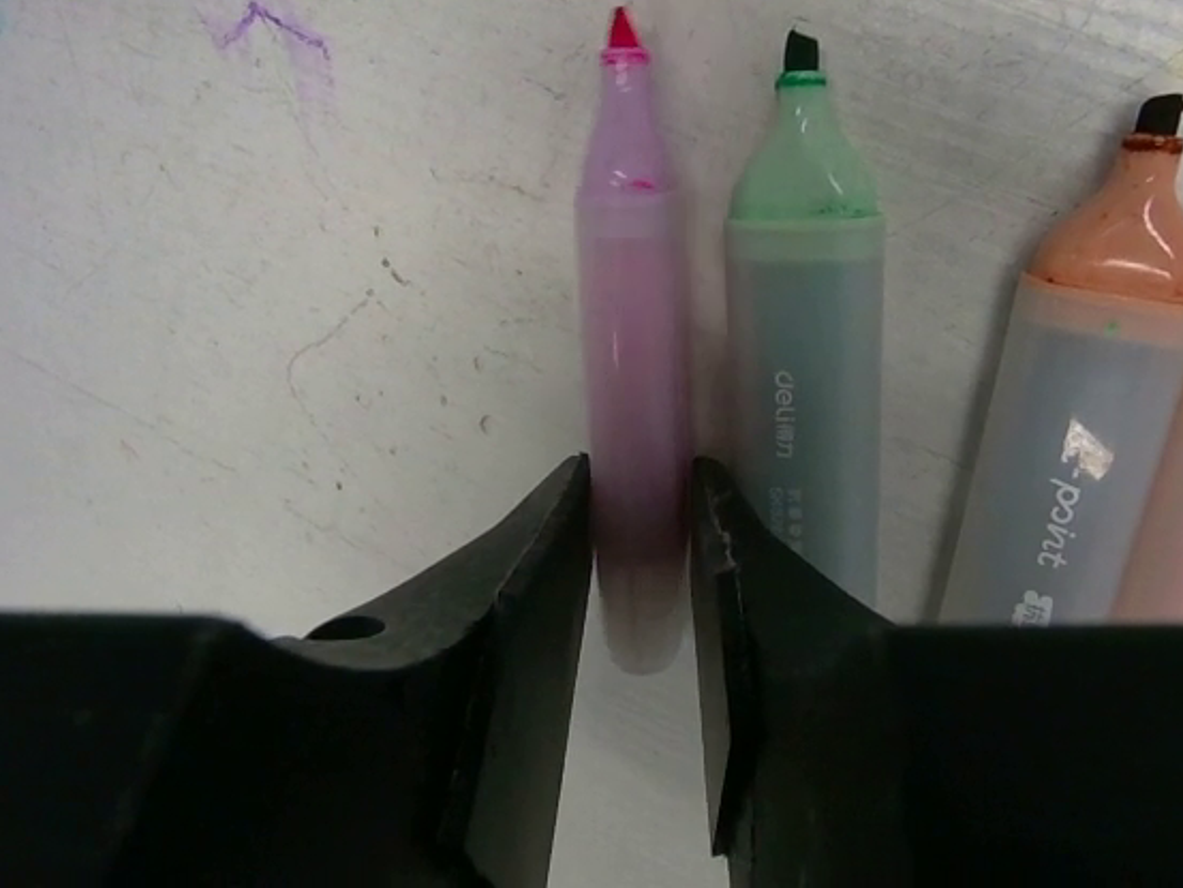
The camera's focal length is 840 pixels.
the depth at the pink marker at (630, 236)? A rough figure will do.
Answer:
4 inches
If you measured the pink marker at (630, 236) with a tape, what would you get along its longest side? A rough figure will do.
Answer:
4 inches
